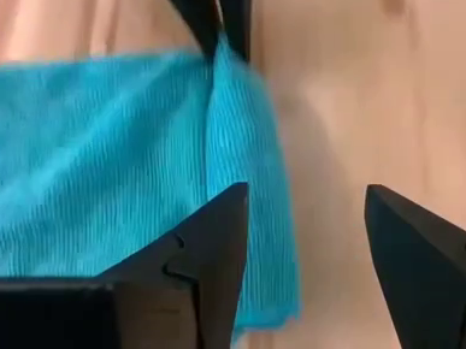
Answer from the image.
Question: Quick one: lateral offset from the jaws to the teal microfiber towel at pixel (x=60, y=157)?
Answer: 11.6 centimeters to the left

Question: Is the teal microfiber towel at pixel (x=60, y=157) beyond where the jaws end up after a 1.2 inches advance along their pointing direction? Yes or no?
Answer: Yes

